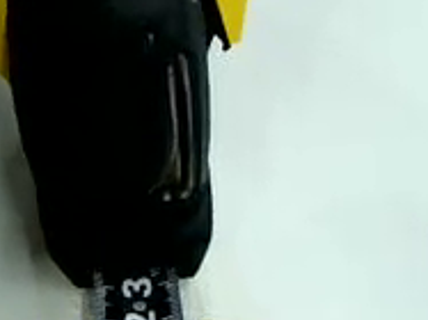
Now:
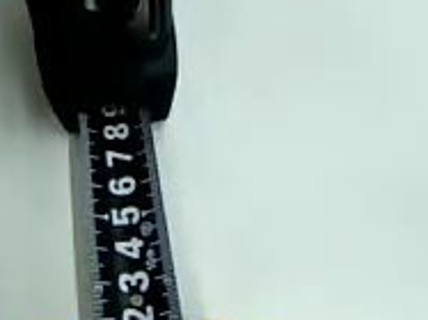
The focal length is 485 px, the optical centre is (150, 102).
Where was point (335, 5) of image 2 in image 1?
[382, 104]
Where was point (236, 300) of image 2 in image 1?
out of view
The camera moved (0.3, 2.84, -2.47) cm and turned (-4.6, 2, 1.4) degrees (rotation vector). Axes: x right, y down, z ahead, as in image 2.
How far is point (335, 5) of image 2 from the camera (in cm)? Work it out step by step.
Same point in image 1: (382, 104)
Lens distortion: too large to triangulate
Depth by eye: about 20.8 cm
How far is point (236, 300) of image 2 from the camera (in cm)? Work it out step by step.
Same point in image 1: out of view, so can't triangulate
Depth by eye: about 13.1 cm
